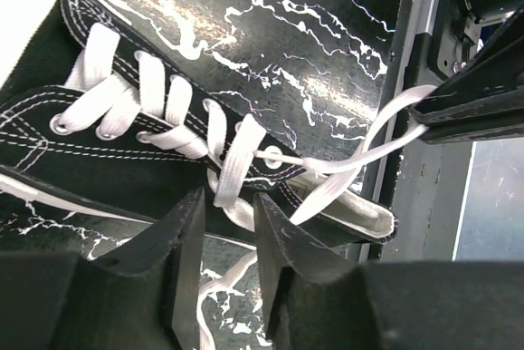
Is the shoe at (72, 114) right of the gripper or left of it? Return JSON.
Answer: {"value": "left"}
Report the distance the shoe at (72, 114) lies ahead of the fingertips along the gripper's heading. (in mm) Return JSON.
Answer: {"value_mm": 13}
